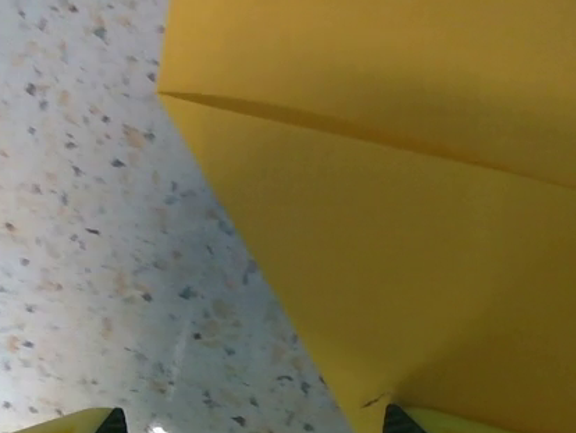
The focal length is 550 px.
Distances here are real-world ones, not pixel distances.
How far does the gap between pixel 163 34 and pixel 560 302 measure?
0.275 ft

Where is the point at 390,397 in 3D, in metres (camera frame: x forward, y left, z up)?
(0.094, -0.017, -0.031)

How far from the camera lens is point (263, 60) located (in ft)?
0.321

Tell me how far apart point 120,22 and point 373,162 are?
58mm

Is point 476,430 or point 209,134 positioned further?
point 209,134

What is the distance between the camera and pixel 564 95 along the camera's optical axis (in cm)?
8.4

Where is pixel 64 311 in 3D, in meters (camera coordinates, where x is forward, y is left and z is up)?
(0.113, 0.048, -0.020)

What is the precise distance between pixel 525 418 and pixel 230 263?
0.056m

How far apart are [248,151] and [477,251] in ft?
0.140

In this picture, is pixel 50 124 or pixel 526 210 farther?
pixel 50 124

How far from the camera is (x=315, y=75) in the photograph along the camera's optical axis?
95 mm

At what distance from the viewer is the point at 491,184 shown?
0.087m

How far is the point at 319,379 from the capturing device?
0.100m

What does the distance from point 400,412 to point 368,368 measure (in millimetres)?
11

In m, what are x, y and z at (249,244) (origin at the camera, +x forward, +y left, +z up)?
(0.102, 0.007, -0.005)

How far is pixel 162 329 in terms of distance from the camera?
0.353 ft

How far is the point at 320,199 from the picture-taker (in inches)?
3.76

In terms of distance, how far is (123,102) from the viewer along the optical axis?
10.8cm

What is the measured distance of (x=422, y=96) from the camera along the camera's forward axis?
0.090 metres

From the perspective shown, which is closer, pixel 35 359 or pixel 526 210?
pixel 526 210
